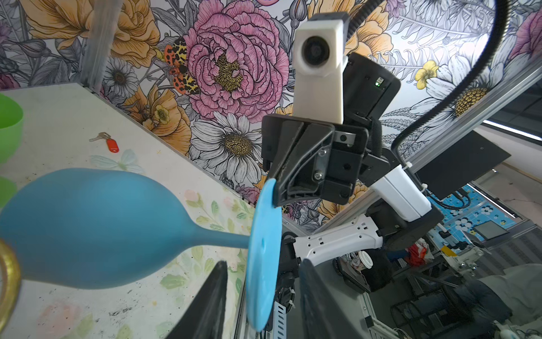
Query: what depth is point column 201, row 300 at
A. 4.2 cm B. 6.9 cm
Result: B. 6.9 cm
Query: what depth is point column 165, row 230 at
A. 6.5 cm B. 25.0 cm C. 12.8 cm D. 49.1 cm
Result: C. 12.8 cm
Query: what depth is point column 131, row 268 at
A. 12.2 cm B. 22.0 cm C. 6.8 cm
Result: A. 12.2 cm
